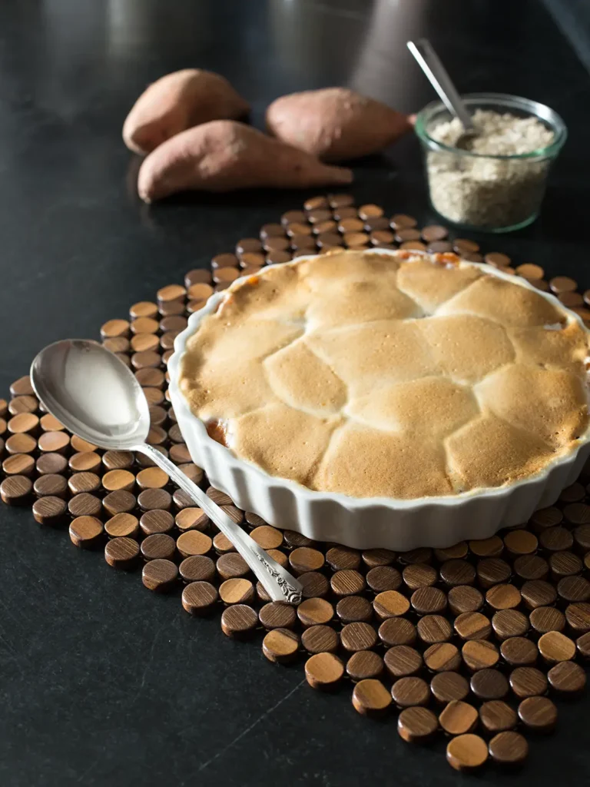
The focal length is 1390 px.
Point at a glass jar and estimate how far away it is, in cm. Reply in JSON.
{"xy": [488, 173], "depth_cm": 94.0}
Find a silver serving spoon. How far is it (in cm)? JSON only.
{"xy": [125, 429], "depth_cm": 80.9}
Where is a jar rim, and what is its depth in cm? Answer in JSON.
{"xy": [508, 105], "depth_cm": 101.2}
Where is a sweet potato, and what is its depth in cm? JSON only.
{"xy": [230, 163], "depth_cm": 99.3}
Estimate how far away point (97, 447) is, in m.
0.810
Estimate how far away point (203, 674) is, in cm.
71.4
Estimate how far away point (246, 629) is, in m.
0.723
